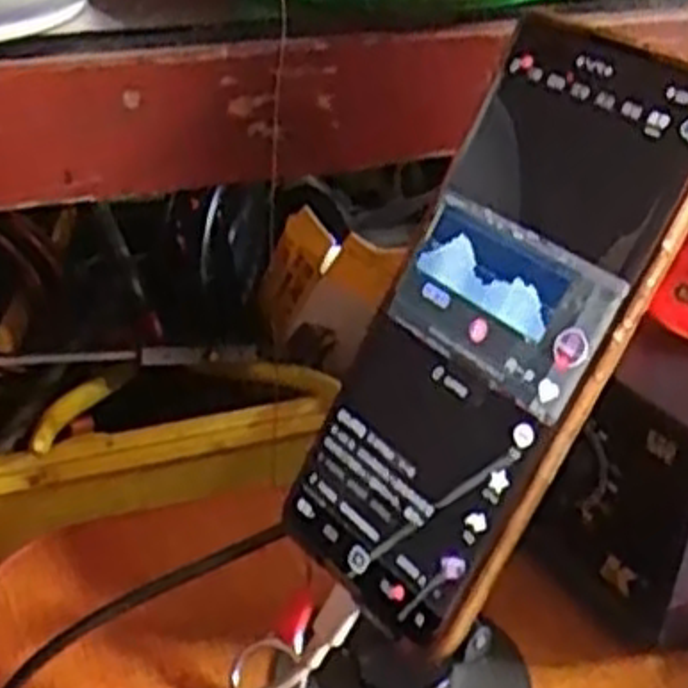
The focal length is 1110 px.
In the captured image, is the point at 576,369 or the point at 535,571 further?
the point at 535,571

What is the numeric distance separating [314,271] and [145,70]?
13.8 centimetres

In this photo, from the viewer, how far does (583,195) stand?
451 millimetres

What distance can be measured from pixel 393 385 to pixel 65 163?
13.5cm

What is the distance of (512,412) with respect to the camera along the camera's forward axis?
29.2cm

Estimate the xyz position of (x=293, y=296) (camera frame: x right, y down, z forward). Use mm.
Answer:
(-23, -22, 513)

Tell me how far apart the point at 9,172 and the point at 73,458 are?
0.445 ft

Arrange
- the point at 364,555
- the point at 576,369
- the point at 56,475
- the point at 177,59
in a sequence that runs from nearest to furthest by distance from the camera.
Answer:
the point at 576,369
the point at 364,555
the point at 177,59
the point at 56,475

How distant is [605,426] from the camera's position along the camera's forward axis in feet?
1.218

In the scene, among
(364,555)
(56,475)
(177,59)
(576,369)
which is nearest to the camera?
(576,369)

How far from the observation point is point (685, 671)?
0.374 m

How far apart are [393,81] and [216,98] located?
0.068 meters

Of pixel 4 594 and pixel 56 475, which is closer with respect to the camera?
pixel 4 594

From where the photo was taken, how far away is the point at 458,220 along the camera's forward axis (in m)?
0.320

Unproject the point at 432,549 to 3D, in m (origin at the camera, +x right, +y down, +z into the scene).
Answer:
(0.024, 0.056, 0.301)

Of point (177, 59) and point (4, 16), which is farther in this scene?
point (177, 59)

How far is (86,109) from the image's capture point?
0.362 m

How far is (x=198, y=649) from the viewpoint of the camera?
14.54 inches

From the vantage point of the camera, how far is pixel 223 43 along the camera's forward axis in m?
0.378

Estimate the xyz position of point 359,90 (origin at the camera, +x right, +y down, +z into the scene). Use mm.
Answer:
(5, -91, 405)

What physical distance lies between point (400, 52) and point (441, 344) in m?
0.142

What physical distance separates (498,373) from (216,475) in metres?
0.208

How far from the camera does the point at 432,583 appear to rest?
298 mm
